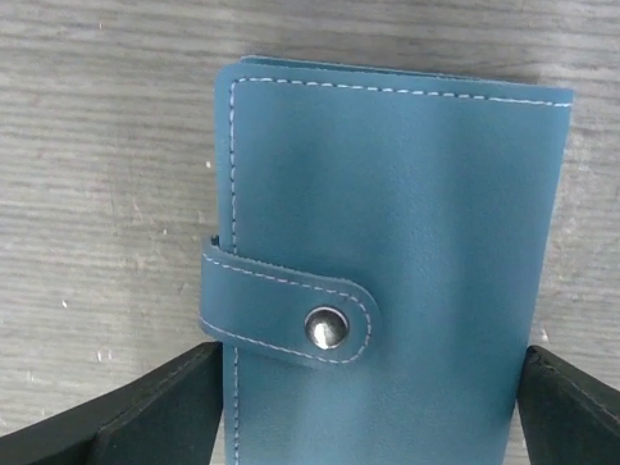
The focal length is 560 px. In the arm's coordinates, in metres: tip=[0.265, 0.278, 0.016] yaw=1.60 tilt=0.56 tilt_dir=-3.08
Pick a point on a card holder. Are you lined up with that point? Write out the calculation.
Card holder: pixel (387, 168)
Going straight down, the gripper lands at: (367, 358)
Gap right in the image ≈ 0.006 m
Gap up in the image ≈ 0.052 m
Image right, in the arm's axes = (cos(yaw), sin(yaw)) = (cos(1.60), sin(1.60)) = (-0.029, 1.000)
Image up, in the arm's axes = (-sin(yaw), cos(yaw)) = (-1.000, -0.029)
Move = gap right × image right + gap up × image up = 0.006 × (-0.029, 1.000) + 0.052 × (-1.000, -0.029) = (-0.052, 0.004) m
Target = tip + move = (0.265, 0.278) + (-0.052, 0.004) = (0.213, 0.282) m
Length of the move = √((-0.052)² + 0.004²) = 0.052 m
Lined up (within 0.02 m)? 0.052 ≥ 0.02, so no
